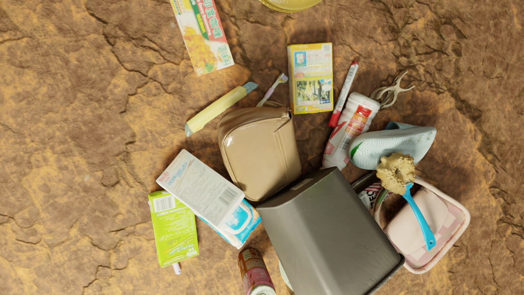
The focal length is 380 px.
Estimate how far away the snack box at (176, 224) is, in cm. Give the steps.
Edge pixels: (164, 190), (176, 262)
True size parallel to the image plane ≈ 15.1 cm
Apparent size = √((176 − 164)² + (262 − 190)²) = 73 px
Distance = focal length × true size / apparent size = 380 × 15.1 / 73 = 78.6 cm
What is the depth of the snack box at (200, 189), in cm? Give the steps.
Edge pixels: (168, 165), (232, 212)
True size parallel to the image plane ≈ 15.4 cm
Apparent size = √((232 − 168)² + (212 − 165)²) = 79 px
Distance = focal length × true size / apparent size = 380 × 15.4 / 79 = 74.1 cm
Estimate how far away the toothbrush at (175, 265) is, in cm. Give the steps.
Edge pixels: (168, 198), (175, 273)
True size parallel to the image plane ≈ 15.9 cm
Apparent size = √((175 − 168)² + (273 − 198)²) = 75 px
Distance = focal length × true size / apparent size = 380 × 15.9 / 75 = 80.6 cm
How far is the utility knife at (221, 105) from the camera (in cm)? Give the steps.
Edge pixels: (185, 132), (252, 81)
True size parallel to the image plane ≈ 16.8 cm
Apparent size = √((252 − 185)² + (132 − 81)²) = 84 px
Distance = focal length × true size / apparent size = 380 × 16.8 / 84 = 76.0 cm
